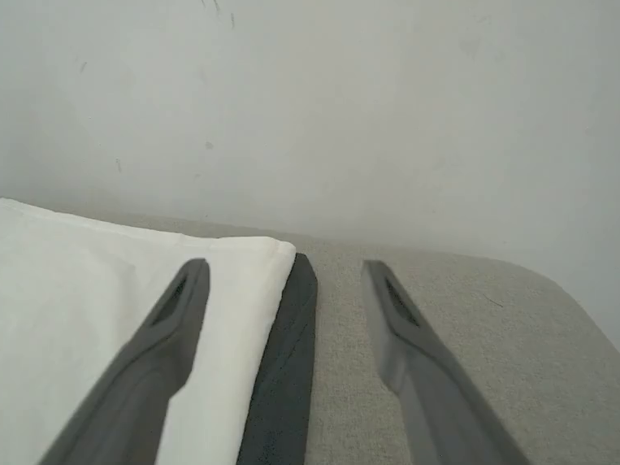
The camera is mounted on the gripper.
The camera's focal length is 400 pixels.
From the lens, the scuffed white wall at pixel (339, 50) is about 17.3 in away.
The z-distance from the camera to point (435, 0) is 16.2 in.
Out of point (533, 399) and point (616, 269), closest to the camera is point (533, 399).
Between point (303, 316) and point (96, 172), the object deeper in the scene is point (96, 172).
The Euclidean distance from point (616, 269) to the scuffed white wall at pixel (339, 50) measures 20.8 in.
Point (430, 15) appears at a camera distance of 16.5 in.
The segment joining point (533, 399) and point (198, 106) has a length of 17.4 in.
